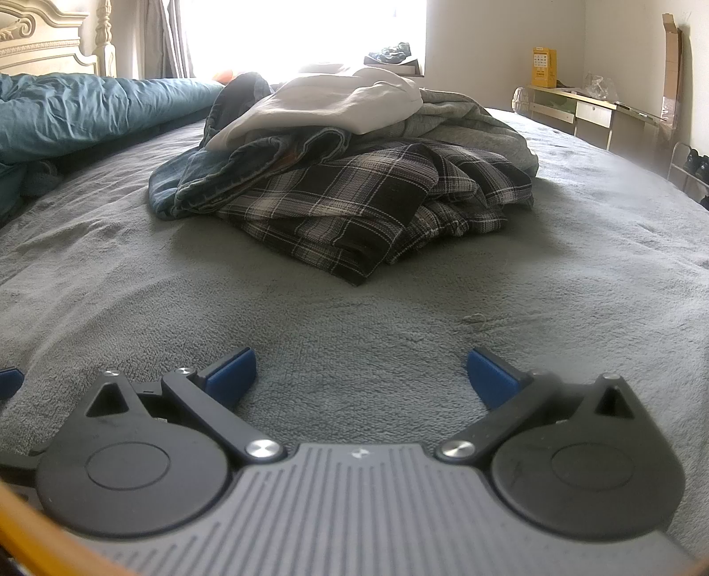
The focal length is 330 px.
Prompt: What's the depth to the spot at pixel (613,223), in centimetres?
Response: 25.2 cm

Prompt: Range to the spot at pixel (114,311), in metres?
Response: 0.153 m

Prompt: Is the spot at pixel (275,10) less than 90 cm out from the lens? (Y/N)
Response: N

